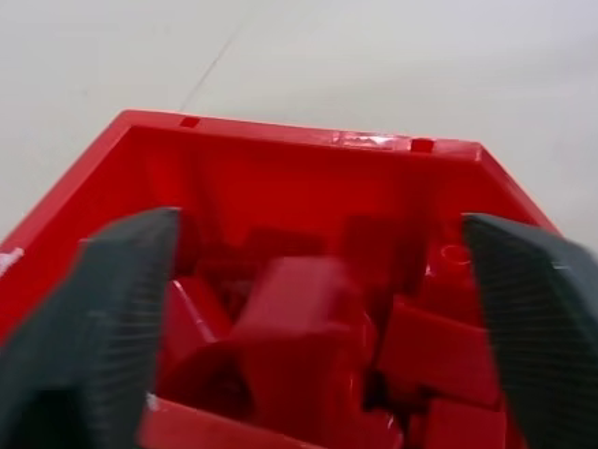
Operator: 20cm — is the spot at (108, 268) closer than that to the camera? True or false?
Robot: True
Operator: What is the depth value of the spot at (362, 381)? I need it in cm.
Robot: About 16.9cm
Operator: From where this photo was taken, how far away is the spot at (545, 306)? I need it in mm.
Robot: About 73mm
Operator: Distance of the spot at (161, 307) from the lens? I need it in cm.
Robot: About 8.8cm
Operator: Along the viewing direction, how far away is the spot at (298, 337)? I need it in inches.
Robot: About 6.2in
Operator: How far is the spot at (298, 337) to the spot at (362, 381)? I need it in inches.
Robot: About 1.1in
